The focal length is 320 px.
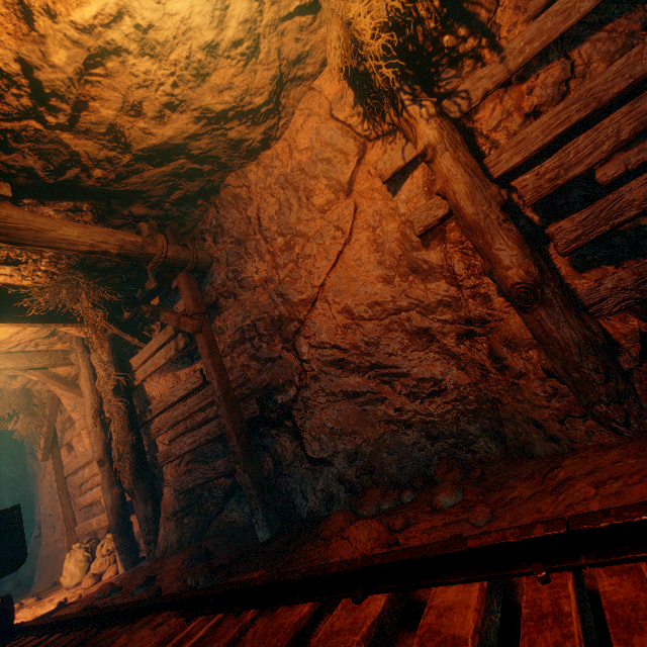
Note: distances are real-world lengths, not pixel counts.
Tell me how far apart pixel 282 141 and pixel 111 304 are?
398 cm

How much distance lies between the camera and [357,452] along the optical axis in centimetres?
367

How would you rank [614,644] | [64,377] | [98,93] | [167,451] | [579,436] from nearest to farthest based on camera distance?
[614,644], [579,436], [98,93], [167,451], [64,377]

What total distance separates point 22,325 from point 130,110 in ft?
12.9

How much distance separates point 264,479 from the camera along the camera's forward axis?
4.05 m

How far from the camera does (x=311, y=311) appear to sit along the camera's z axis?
13.2 feet

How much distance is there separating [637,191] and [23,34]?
4623 mm

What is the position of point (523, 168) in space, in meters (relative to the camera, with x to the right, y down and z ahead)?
(1.73, -1.35, 2.81)

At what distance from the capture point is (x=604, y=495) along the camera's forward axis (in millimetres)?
1626

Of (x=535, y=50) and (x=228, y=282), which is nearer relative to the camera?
(x=535, y=50)

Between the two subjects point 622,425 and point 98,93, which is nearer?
point 622,425

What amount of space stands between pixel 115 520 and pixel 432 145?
7434 millimetres

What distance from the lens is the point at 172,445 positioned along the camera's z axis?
5.32 m

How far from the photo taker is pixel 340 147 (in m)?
3.84

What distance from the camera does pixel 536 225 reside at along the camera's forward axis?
274 centimetres

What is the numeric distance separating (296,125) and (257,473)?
4391 millimetres

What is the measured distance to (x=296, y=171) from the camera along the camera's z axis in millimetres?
4219

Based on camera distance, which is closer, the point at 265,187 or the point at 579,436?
the point at 579,436

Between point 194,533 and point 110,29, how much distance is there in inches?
241

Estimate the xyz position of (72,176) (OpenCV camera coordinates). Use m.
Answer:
(-2.71, -1.59, 3.49)

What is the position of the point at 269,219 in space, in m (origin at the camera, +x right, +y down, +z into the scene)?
(-0.75, -1.44, 4.50)

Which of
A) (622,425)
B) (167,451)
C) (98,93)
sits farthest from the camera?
(167,451)

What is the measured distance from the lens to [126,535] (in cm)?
577
